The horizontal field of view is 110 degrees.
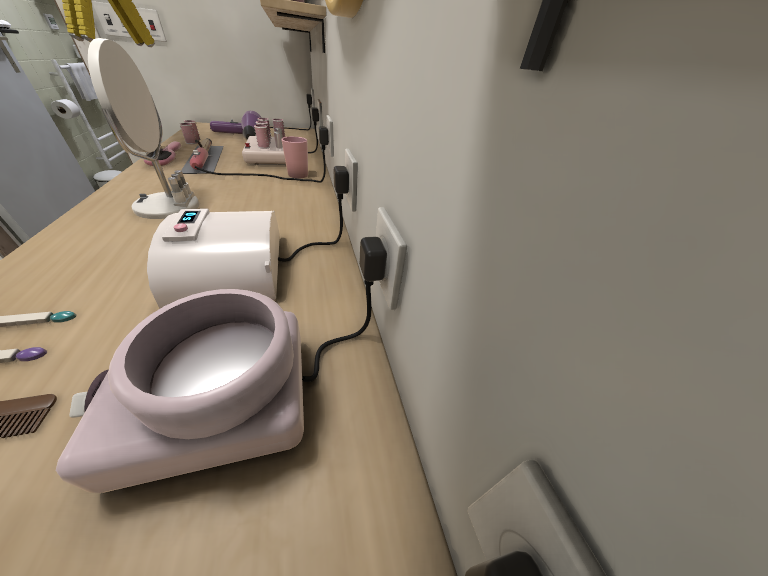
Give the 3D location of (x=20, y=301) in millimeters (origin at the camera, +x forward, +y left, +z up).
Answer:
(369, 498, -18)

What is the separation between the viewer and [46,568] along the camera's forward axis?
0.629 feet

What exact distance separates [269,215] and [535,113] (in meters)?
0.429

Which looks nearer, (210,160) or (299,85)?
(210,160)

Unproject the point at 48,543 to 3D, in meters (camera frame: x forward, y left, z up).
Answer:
(0.201, 0.250, -0.190)

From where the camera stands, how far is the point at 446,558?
0.705 feet

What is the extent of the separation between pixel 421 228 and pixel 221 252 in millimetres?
305

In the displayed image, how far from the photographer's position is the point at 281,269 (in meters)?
0.477

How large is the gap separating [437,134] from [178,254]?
37.0 cm

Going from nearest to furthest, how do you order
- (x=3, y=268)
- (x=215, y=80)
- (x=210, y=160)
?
(x=3, y=268) → (x=210, y=160) → (x=215, y=80)

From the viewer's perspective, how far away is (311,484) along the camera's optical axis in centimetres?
24.4

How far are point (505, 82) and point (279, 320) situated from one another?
234mm

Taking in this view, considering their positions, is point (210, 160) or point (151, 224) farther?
point (210, 160)

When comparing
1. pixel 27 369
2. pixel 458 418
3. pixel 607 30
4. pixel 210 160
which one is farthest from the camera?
pixel 210 160

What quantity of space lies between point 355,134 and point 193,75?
1260 mm

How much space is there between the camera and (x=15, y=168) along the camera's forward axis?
147.7 centimetres

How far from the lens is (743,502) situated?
6.1 centimetres

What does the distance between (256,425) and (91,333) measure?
0.974ft

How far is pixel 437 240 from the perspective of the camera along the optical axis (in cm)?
19.3

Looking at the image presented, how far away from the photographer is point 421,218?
0.216m

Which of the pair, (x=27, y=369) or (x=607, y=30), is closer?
(x=607, y=30)

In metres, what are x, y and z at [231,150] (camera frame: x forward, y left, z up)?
(0.977, 0.552, 0.498)

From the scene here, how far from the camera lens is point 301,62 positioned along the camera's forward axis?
122.6 cm
